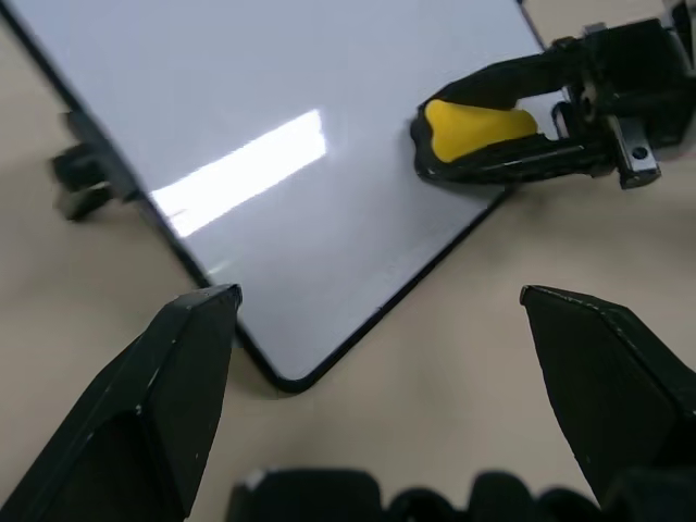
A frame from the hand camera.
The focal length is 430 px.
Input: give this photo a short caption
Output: robot grippers over a white board
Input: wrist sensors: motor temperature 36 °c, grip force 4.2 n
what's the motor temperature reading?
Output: the motor temperature is 36 °c.
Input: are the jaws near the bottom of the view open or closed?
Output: they're open, with a wide gap between them.
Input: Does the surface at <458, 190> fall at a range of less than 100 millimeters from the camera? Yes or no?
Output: no
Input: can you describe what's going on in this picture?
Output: a glossy white board with a dark border lies at an angle on a beige surface, with a bright reflection on it. a black gripper with something yellow between its fingers reaches in from the upper right. two dark jaws from the camera's own gripper show at the bottom left and right.
